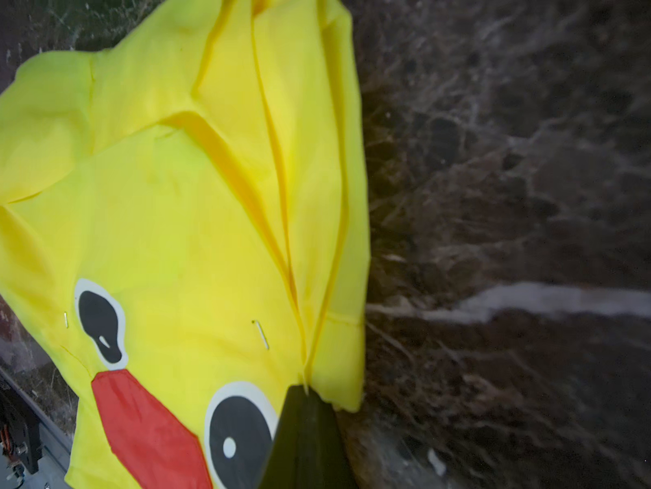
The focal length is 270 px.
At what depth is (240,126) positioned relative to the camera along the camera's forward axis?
9.7 cm

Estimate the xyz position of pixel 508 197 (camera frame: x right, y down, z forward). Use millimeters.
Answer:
(48, -12, 78)

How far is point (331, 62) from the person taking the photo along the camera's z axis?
0.088 metres

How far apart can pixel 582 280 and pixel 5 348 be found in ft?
1.691

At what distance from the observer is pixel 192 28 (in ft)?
0.324

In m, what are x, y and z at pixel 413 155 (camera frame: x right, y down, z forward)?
(0.026, -0.025, 0.086)

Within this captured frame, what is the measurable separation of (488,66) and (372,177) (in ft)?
0.127

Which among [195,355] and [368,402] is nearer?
[368,402]

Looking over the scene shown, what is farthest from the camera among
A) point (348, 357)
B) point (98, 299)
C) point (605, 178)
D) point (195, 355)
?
point (98, 299)

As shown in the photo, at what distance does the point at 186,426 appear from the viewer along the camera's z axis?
0.463 feet

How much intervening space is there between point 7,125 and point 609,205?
0.273 meters

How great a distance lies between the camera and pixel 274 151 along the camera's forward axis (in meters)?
0.095

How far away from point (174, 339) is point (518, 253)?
14.4cm

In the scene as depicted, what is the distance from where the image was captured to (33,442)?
273 mm

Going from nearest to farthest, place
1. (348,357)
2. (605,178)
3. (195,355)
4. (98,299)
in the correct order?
(605,178) < (348,357) < (195,355) < (98,299)

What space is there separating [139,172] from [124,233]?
0.107 feet

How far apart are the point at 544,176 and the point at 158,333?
0.165m

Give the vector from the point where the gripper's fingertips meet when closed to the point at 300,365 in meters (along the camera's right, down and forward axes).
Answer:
(-0.001, -0.007, 0.011)

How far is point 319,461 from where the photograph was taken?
6.3cm

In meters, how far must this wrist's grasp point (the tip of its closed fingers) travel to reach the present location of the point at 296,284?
0.038

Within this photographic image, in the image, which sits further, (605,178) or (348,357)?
(348,357)

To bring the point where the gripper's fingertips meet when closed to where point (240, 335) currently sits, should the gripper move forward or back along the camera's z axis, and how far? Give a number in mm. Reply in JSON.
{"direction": "forward", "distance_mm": 21}

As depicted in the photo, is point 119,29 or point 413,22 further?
point 119,29

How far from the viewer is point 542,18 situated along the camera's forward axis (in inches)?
2.80

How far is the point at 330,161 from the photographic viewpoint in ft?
0.295

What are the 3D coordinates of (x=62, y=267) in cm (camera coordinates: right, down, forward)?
(-17.6, 1.4, 16.5)

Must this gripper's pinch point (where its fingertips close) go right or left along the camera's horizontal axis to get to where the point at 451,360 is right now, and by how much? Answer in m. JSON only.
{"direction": "right", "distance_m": 0.048}
